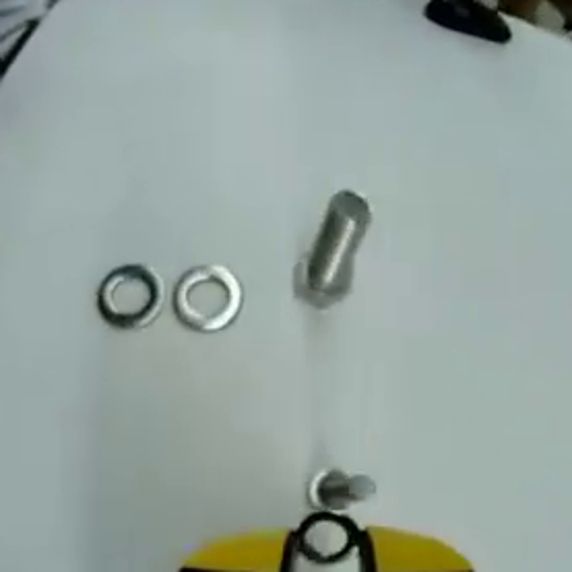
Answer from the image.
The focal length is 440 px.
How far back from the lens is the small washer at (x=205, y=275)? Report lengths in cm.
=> 22.0 centimetres
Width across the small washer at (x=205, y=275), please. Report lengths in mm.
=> 34 millimetres
